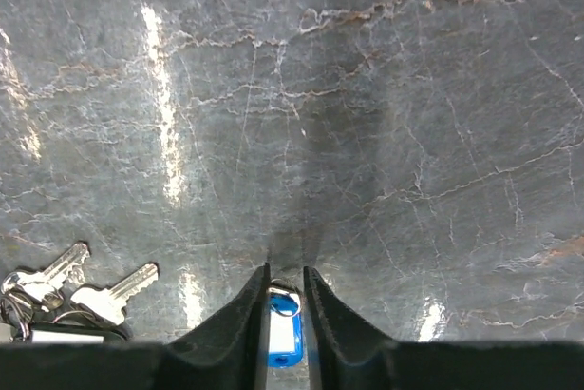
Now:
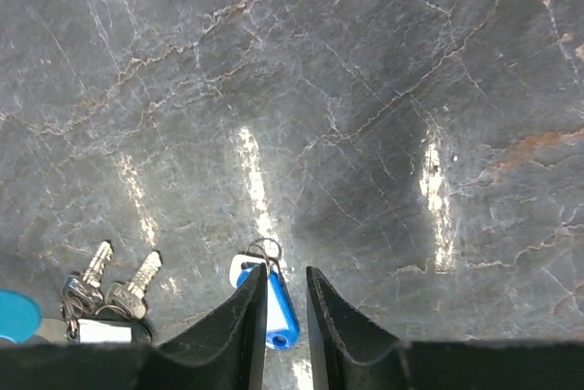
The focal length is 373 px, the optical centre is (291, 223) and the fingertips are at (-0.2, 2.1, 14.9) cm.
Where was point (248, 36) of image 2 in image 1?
[358, 57]
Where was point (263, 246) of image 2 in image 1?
[291, 279]
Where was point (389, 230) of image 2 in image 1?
[429, 286]
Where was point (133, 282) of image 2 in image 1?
[114, 289]
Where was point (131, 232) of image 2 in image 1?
[122, 238]
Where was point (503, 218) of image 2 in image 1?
[532, 292]
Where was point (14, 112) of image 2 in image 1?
out of view
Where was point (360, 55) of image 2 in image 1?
[478, 121]
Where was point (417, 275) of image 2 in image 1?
[437, 323]
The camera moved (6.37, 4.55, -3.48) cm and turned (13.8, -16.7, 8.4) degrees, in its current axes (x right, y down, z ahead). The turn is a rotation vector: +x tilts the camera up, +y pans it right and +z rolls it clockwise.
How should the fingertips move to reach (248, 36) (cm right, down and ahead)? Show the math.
Match in image 1: (358, 57)
Lens distortion: small
With the camera's turn undone = (358, 57) rotated by (-13.8, 16.7, -8.4) degrees = (450, 131)
Shift in x = 450 - 248 = 202 px
Pixels from centre = 450 - 291 = 159 px
Depth = (focal length * move right - pixels from centre * move ahead) / shift = (373 * 6.37 - 159 * (-3.48)) / 202 = (2376.01 - (-553.32)) / 202 = 2929.33 / 202 = 14.5 cm
Right of the camera = (x - centre x) * depth / focal length = (248 - 291) * 14.5 / 373 = -1.7 cm
Down from the camera = (y - centre y) * depth / focal length = (36 - 223) * 14.5 / 373 = -7.3 cm
Offset = (right, down, depth) - fingertips = (-1.7, -7.3, 14.5) - (-0.2, 2.1, 14.9) = (-1.5, -9.4, -0.4) cm
Is that point where the fingertips would close? no
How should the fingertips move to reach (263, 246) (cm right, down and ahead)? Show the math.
Match in image 1: (291, 279)
Lens distortion: small
With the camera's turn undone = (291, 279) rotated by (-13.8, 16.7, -8.4) degrees = (424, 373)
Shift in x = 424 - 263 = 161 px
Pixels from centre = 424 - 291 = 133 px
Depth = (focal length * move right - pixels from centre * move ahead) / shift = (373 * 6.37 - 133 * (-3.48)) / 161 = (2376.01 - (-462.84)) / 161 = 2838.85 / 161 = 17.6 cm
Right of the camera = (x - centre x) * depth / focal length = (263 - 291) * 17.6 / 373 = -1.3 cm
Down from the camera = (y - centre y) * depth / focal length = (246 - 223) * 17.6 / 373 = 1.1 cm
Offset = (right, down, depth) - fingertips = (-1.3, 1.1, 17.6) - (-0.2, 2.1, 14.9) = (-1.1, -1.0, 2.7) cm
Is that point where the fingertips would close? no
